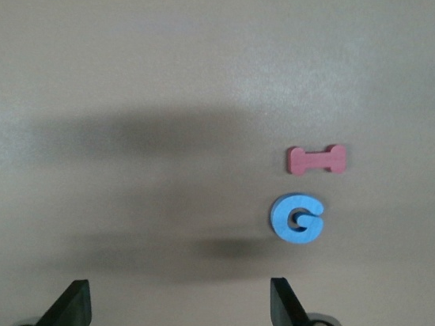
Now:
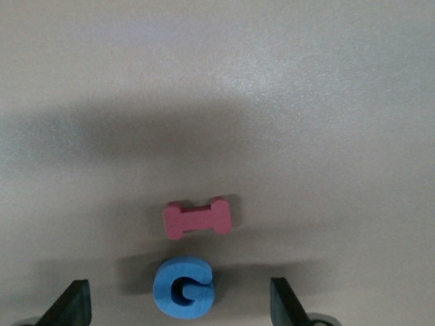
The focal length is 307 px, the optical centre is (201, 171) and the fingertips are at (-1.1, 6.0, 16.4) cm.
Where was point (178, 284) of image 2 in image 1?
[294, 213]
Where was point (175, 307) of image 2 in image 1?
[290, 232]
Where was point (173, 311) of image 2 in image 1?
[288, 236]
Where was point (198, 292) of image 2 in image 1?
[310, 221]
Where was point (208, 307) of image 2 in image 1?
[317, 233]
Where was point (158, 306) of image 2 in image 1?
[275, 231]
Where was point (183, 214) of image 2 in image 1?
[307, 155]
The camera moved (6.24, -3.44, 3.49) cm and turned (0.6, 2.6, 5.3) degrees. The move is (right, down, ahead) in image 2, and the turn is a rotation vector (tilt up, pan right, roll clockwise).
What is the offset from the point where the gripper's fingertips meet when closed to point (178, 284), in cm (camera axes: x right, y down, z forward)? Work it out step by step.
In image 1: (294, 213)
Lens distortion: small
With the camera's turn undone = (294, 213) rotated by (-0.6, -2.6, -5.3) degrees = (283, 208)
Disparity in x = 283 - 178 = 105 px
Pixels from centre = 283 - 201 = 82 px
Depth = (focal length * move right - pixels from centre * move ahead) / disparity = (307 * 6.24 - 82 * 3.49) / 105 = (1915.68 - 286.18) / 105 = 1629.5 / 105 = 15.5 cm
Right of the camera = (x - centre x) * depth / focal length = (178 - 201) * 15.5 / 307 = -1.2 cm
Down from the camera = (y - centre y) * depth / focal length = (284 - 171) * 15.5 / 307 = 5.7 cm
From the fingertips = (right, down, depth) - fingertips = (-1.2, 5.7, 15.5) - (-1.1, 6.0, 16.4) = (-0.1, -0.3, -0.9) cm
Between the fingers? yes
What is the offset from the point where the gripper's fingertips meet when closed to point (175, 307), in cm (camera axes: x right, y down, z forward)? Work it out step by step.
In image 1: (290, 232)
Lens distortion: small
With the camera's turn undone = (290, 232) rotated by (-0.6, -2.6, -5.3) degrees = (281, 227)
Disparity in x = 281 - 175 = 106 px
Pixels from centre = 281 - 201 = 80 px
Depth = (focal length * move right - pixels from centre * move ahead) / disparity = (307 * 6.24 - 80 * 3.49) / 106 = (1915.68 - 279.2) / 106 = 1636.48 / 106 = 15.4 cm
Right of the camera = (x - centre x) * depth / focal length = (175 - 201) * 15.4 / 307 = -1.3 cm
Down from the camera = (y - centre y) * depth / focal length = (307 - 171) * 15.4 / 307 = 6.8 cm
From the fingertips = (right, down, depth) - fingertips = (-1.3, 6.8, 15.4) - (-1.1, 6.0, 16.4) = (-0.2, 0.8, -1.0) cm
Between the fingers? yes
